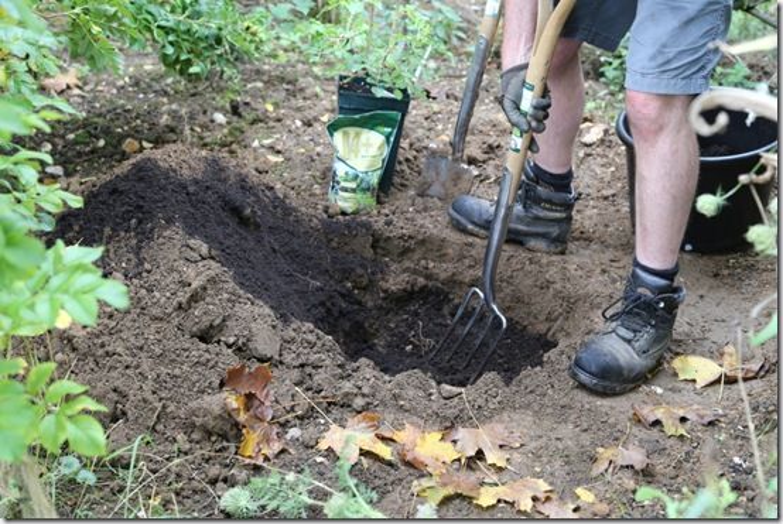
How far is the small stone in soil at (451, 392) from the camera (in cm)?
309.6
